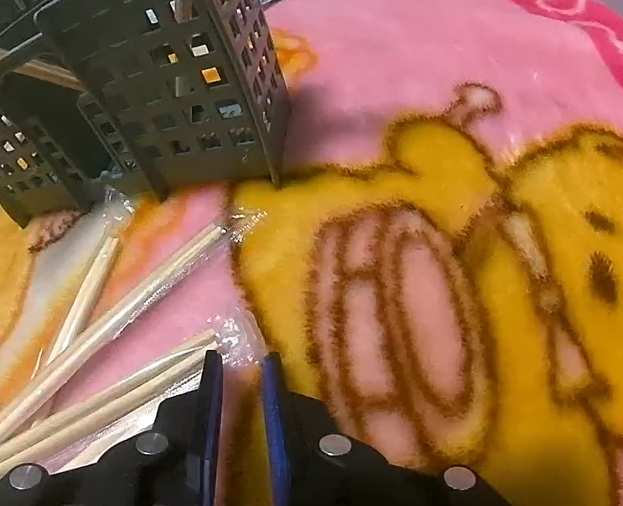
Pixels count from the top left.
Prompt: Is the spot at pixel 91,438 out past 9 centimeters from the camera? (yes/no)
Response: yes

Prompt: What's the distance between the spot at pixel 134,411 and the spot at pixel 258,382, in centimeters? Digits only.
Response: 5

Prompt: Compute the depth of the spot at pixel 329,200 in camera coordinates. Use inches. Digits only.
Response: 6

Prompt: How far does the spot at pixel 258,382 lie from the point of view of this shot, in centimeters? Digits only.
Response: 12

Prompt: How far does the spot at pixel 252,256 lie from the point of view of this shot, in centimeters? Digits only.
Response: 15

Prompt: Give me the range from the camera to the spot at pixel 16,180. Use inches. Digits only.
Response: 7

